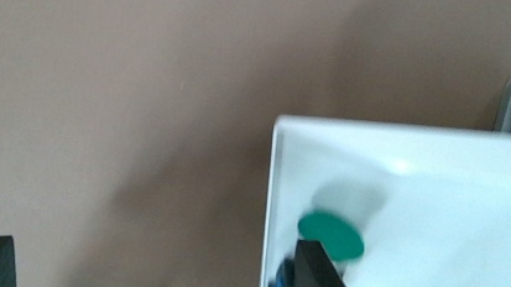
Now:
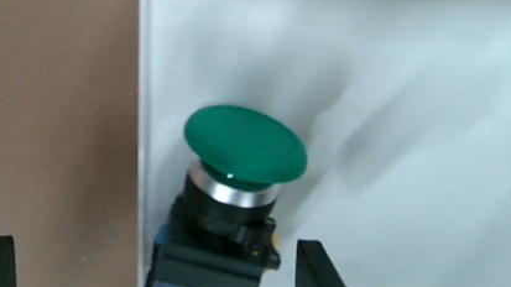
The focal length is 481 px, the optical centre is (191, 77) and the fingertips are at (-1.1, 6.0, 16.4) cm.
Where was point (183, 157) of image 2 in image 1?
[295, 235]
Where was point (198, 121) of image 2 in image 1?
[305, 222]
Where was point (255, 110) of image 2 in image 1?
[336, 216]
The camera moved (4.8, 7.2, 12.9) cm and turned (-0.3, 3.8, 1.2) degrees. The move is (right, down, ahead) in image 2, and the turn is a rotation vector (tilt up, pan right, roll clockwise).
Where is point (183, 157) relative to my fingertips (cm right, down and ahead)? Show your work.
Match in image 1: (295, 235)
Lens distortion: small
Without the rotation = (295, 235) rotated by (0.3, -3.8, -1.2) degrees = (265, 228)
Shift in x = 265 - 183 = 82 px
Pixels from centre = 265 - 191 = 74 px
Depth = (focal length · move right - pixels from centre · move ahead) / shift = (481 · 4.8 - 74 · 12.9) / 82 = (2308.8 - 954.6) / 82 = 1354.2 / 82 = 16.5 cm
Right of the camera = (x - centre x) · depth / focal length = (183 - 191) · 16.5 / 481 = -0.3 cm
Down from the camera = (y - centre y) · depth / focal length = (157 - 77) · 16.5 / 481 = 2.7 cm
Offset = (right, down, depth) - fingertips = (-0.3, 2.7, 16.5) - (-1.1, 6.0, 16.4) = (0.8, -3.3, 0.1) cm
If I closed now, would that point be between the fingertips? no
